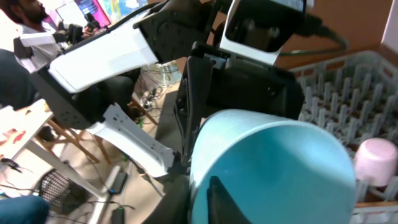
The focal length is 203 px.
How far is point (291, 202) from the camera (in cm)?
11.6
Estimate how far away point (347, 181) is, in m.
0.09
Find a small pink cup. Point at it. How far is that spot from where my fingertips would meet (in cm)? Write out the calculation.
Where the fingertips would meet: pixel (196, 185), depth ≈ 9.5 cm
Small pink cup: pixel (376, 163), depth ≈ 40.1 cm
Forward = object depth − fingertip depth = 40.1 − 9.5 = 30.6 cm
Right of the fingertips ≈ 36.0 cm
Down from the fingertips ≈ 6.9 cm
Straight-line distance = √(forward² + right² + down²) = √(30.6² + 36.0² + 6.9²) = 47.7 cm
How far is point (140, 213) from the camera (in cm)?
156.2
